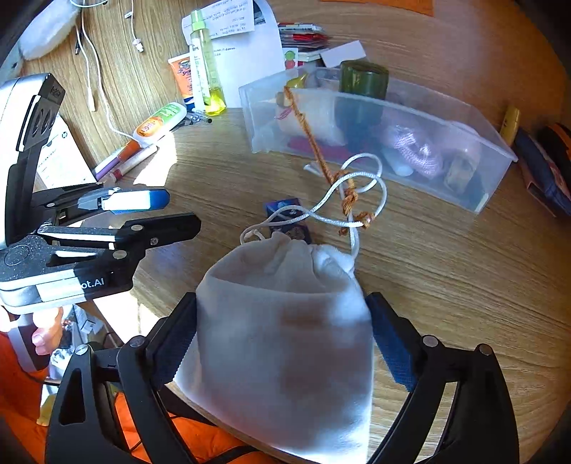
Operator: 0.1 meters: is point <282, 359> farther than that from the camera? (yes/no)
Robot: No
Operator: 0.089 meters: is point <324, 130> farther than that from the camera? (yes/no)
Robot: Yes
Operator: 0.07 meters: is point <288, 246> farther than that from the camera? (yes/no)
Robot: Yes
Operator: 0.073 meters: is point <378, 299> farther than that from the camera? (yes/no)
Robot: Yes
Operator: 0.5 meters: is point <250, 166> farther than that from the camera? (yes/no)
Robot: No
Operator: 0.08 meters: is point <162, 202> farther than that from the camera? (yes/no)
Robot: Yes
